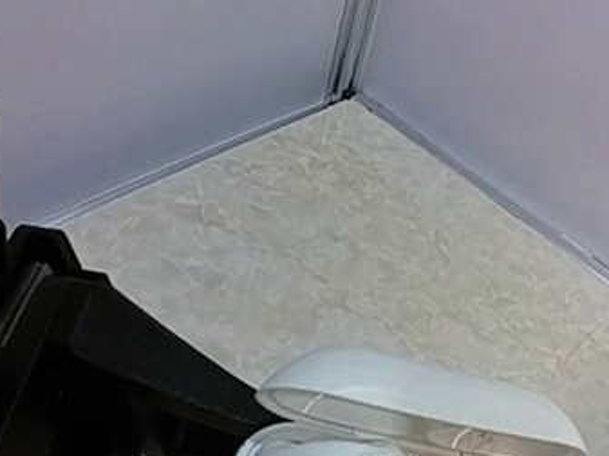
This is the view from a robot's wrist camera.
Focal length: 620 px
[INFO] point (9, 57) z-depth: 48.5 cm
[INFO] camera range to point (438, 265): 61.7 cm
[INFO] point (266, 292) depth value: 56.0 cm
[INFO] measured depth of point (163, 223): 60.2 cm
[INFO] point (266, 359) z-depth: 51.1 cm
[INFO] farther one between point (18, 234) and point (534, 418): point (18, 234)
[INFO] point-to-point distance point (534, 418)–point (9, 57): 51.5 cm
